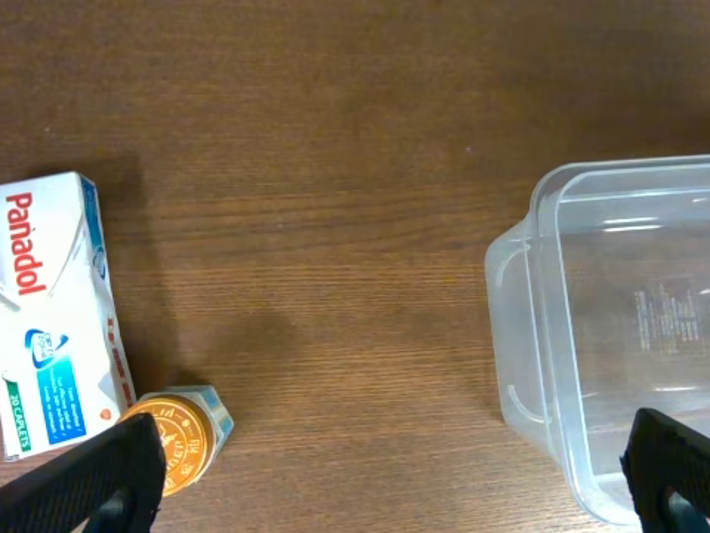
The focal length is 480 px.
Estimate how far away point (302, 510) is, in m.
0.243
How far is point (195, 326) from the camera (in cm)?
24.8
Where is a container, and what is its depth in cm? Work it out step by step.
Position in the image: (185, 407)
Edge pixels: (163, 391), (204, 471)
Size in pixels = √((204 − 163)² + (471 − 391)²) = 90 px
Actual size ≈ 3.7 cm
Depth = focal length × actual size / size in pixels = 480 × 3.7 / 90 = 19.7 cm
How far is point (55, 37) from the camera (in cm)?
25.8
